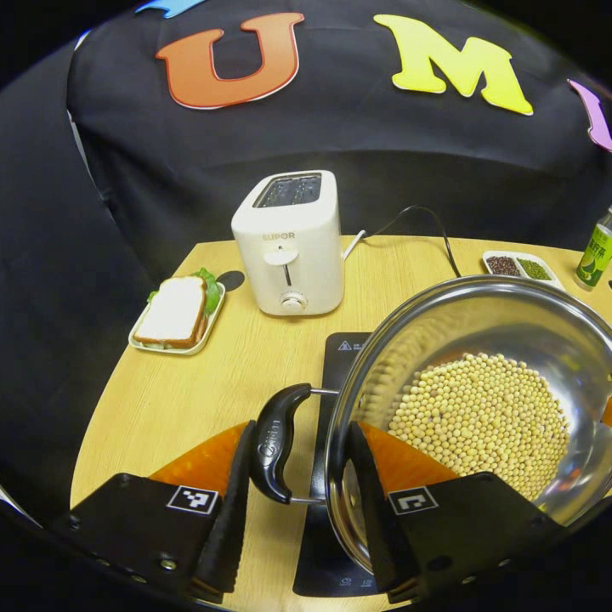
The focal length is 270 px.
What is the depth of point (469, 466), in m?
0.141
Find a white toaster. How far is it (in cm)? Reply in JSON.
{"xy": [285, 222], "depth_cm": 25.4}
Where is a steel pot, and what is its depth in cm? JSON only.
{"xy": [485, 313], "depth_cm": 18.6}
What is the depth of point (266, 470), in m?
0.108
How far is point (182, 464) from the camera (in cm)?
8.7
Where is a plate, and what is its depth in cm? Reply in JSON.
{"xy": [138, 345], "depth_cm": 31.6}
